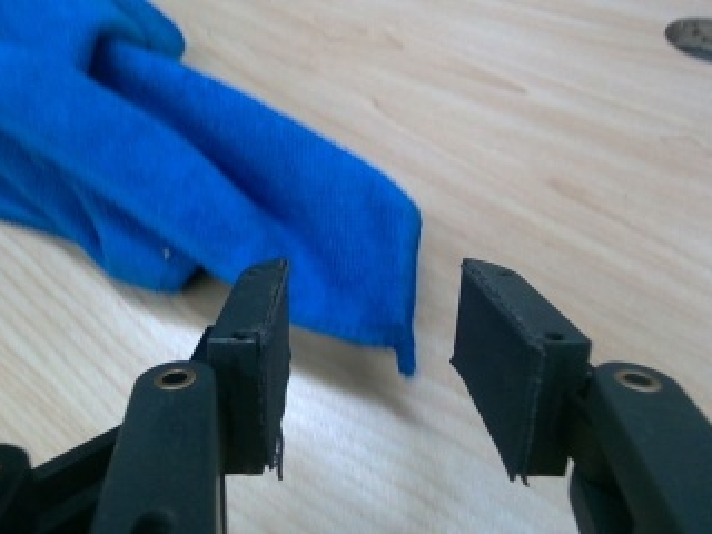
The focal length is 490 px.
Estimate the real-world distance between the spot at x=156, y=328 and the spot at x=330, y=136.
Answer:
It's about 11.4 cm.
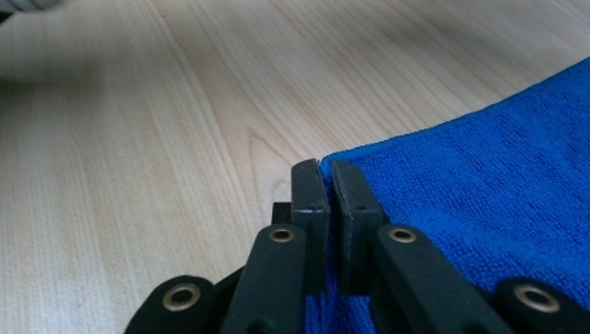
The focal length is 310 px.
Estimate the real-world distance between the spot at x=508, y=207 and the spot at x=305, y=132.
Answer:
It's about 8.6 cm.
